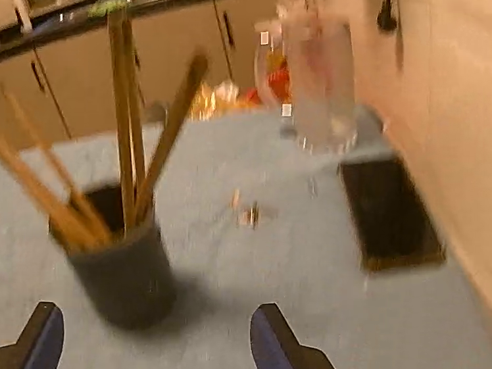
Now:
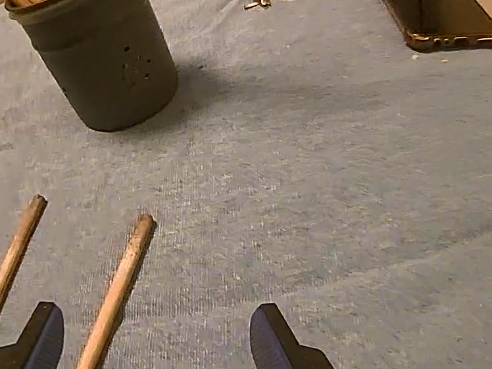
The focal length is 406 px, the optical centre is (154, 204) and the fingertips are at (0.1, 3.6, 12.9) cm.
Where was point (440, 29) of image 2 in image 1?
[391, 255]
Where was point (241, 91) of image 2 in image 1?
[225, 309]
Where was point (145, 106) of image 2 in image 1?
[150, 313]
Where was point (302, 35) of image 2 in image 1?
[280, 256]
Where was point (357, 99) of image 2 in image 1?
[315, 324]
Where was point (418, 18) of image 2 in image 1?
[376, 243]
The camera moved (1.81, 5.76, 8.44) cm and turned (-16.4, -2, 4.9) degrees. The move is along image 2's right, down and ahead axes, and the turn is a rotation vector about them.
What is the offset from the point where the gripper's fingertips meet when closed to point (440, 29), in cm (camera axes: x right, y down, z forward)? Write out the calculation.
In image 1: (391, 255)
Lens distortion: too large to triangulate
Depth ≈ 20.3 cm
Right of the camera ≈ 19.2 cm
Down from the camera ≈ -11.8 cm
From the fingertips = (right, down, depth) − fingertips = (19.2, -11.8, 20.3) − (0.1, 3.6, 12.9) = (19.1, -15.4, 7.4) cm
Would the fingertips close on that exact spot? no
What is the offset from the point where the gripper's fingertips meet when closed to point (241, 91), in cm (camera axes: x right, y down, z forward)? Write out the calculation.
In image 1: (225, 309)
Lens distortion: too large to triangulate
Depth ≈ 23.8 cm
Right of the camera ≈ 5.3 cm
Down from the camera ≈ -6.9 cm
From the fingertips = (right, down, depth) − fingertips = (5.3, -6.9, 23.8) − (0.1, 3.6, 12.9) = (5.2, -10.5, 10.9) cm
Would the fingertips close on that exact spot? no
